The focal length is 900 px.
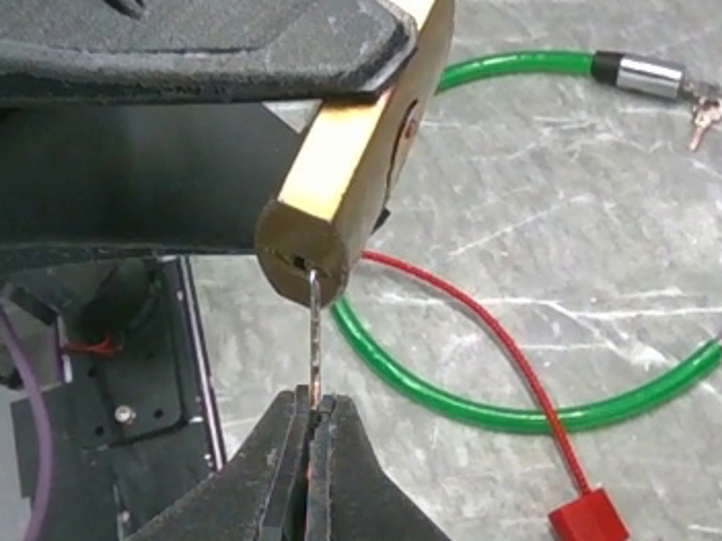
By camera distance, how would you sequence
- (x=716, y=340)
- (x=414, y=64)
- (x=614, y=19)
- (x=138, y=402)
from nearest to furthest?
(x=414, y=64) < (x=716, y=340) < (x=138, y=402) < (x=614, y=19)

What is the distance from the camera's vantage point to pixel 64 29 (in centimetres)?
12.8

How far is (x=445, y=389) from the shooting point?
0.54 metres

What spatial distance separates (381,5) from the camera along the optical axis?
0.13 m

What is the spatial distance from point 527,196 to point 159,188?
1.408 feet

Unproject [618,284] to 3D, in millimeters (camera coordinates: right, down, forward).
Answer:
(158, 9, 551)

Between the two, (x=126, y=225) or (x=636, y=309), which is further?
(x=636, y=309)

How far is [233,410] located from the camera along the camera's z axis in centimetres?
56.3

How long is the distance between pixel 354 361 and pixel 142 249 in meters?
0.39

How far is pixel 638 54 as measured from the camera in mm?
612

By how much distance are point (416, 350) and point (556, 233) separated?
11.7cm

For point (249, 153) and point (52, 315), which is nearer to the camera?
point (249, 153)

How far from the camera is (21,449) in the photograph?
0.57 metres

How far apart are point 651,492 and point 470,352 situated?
0.431 feet

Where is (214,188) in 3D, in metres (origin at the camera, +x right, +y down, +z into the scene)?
(-0.030, -0.017, 0.182)

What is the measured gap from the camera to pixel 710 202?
56.1 centimetres

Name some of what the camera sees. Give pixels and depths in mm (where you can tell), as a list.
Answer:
- red square tag [587, 525]: 475 mm
- key [313, 334]
- green cable [521, 416]

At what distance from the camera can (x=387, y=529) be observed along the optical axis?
0.09 metres
